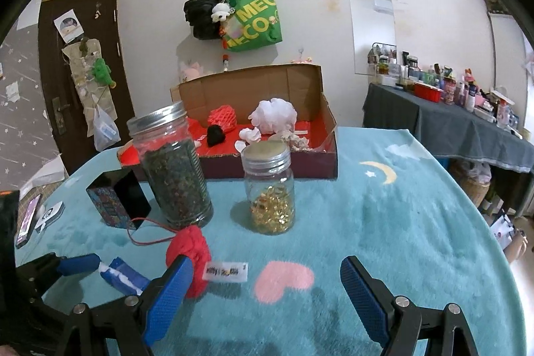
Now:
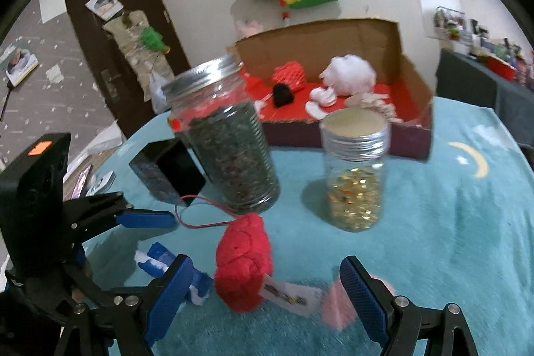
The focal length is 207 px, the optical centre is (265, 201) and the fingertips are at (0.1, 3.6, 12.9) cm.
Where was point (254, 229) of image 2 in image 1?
[195, 235]
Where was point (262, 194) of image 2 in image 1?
[199, 212]
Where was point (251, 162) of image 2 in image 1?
[190, 186]
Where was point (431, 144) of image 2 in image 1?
[338, 164]
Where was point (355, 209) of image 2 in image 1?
[272, 216]
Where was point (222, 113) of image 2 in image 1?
[170, 146]
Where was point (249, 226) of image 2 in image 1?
[191, 233]
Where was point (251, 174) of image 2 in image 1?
[190, 195]
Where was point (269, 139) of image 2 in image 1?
[204, 171]
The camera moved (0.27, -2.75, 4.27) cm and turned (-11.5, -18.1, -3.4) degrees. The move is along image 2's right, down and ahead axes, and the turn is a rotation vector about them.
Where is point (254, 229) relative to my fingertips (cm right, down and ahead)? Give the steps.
Match in image 1: (195, 235)
Lens distortion: small
Corrected for the turn = (195, 235) rotated by (11.5, 18.1, 3.4) degrees = (263, 190)
Parallax in y = 190 - 229 = -39 px
Pixels from centre = 190 - 201 = -11 px
Depth = (focal length * move down - pixels from centre * move ahead) / parallax = (207 * (-2.75) - (-11) * 4.27) / (-39) = (-569.25 - (-46.97)) / (-39) = -522.28 / (-39) = 13.4 cm
Right of the camera = (x - centre x) * depth / focal length = (254 - 265) * 13.4 / 207 = -0.7 cm
Down from the camera = (y - centre y) * depth / focal length = (229 - 201) * 13.4 / 207 = 1.8 cm
From the fingertips = (right, down, depth) - fingertips = (-0.7, 1.8, 13.4) - (0.1, 3.6, 12.9) = (-0.8, -1.8, 0.5) cm
Would closing now pinch that exact spot? maybe
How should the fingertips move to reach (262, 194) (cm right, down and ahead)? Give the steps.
Match in image 1: (199, 212)
Lens distortion: small
Corrected for the turn = (199, 212) rotated by (11.5, 18.1, 3.4) degrees = (267, 168)
Parallax in y = 168 - 194 = -26 px
Pixels from centre = 168 - 201 = -33 px
Depth = (focal length * move down - pixels from centre * move ahead) / parallax = (207 * (-2.75) - (-33) * 4.27) / (-26) = (-569.25 - (-140.91)) / (-26) = -428.34 / (-26) = 16.5 cm
Right of the camera = (x - centre x) * depth / focal length = (262 - 265) * 16.5 / 207 = -0.2 cm
Down from the camera = (y - centre y) * depth / focal length = (194 - 201) * 16.5 / 207 = -0.6 cm
From the fingertips = (right, down, depth) - fingertips = (-0.2, -0.6, 16.5) - (0.1, 3.6, 12.9) = (-0.3, -4.2, 3.6) cm
Would closing now pinch that exact spot? no
